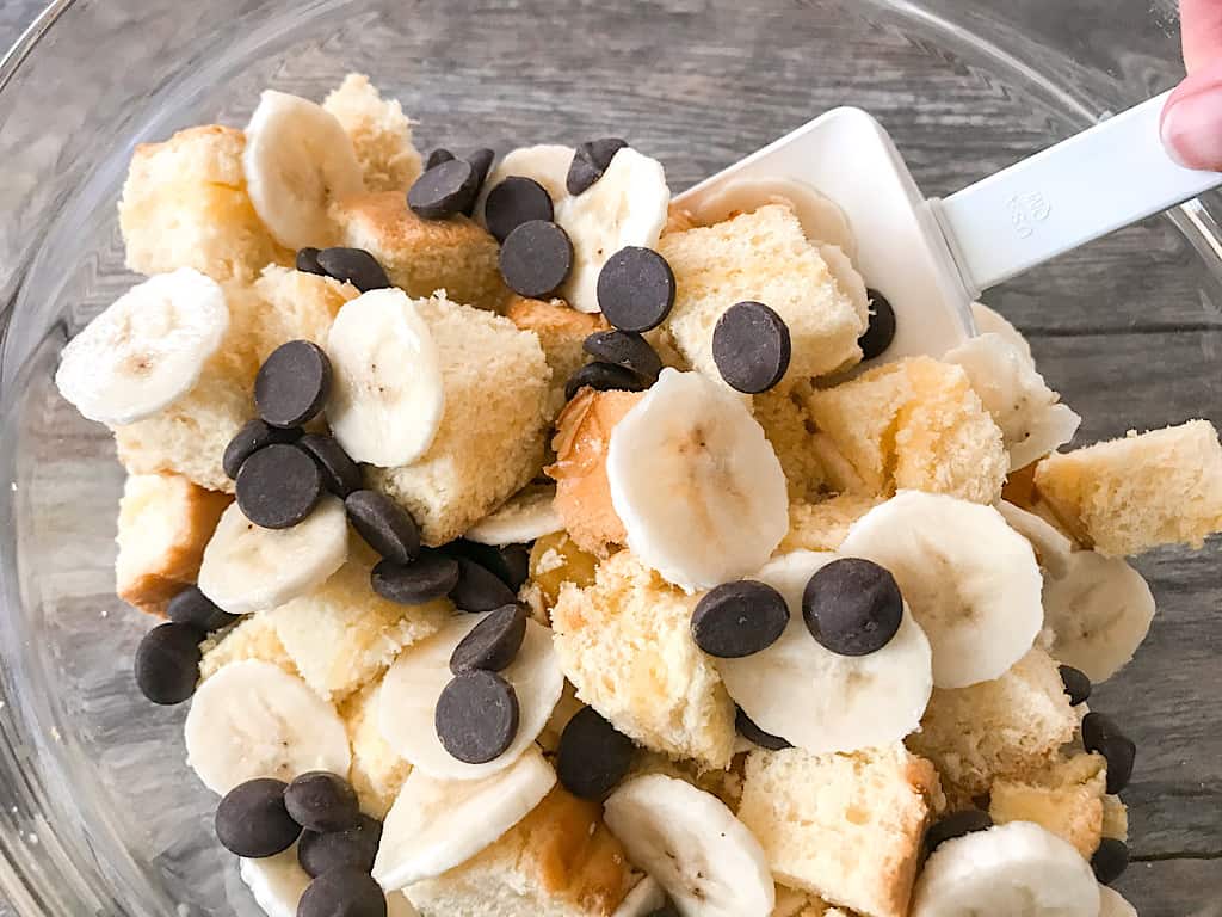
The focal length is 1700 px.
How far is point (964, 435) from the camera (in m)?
0.27
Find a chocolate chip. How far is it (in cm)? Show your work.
Pixel: (852, 607)
Opposite edges: (802, 595), (902, 619)
Size in pixels = sqrt((902 - 802)^2 + (619 - 595)^2) = 103 px
True size: about 1.5 cm
Depth = focal length * true size / size in pixels = 1700 * 1.5 / 103 = 24.8 cm
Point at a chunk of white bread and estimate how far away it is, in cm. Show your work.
Pixel: (474, 423)
Opposite edges: (443, 543), (501, 318)
Size in pixels = sqrt((501 - 443)^2 + (543 - 318)^2) = 232 px
True size: about 3.7 cm
Depth = focal length * true size / size in pixels = 1700 * 3.7 / 232 = 27.1 cm
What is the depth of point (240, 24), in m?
0.33
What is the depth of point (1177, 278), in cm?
33.5
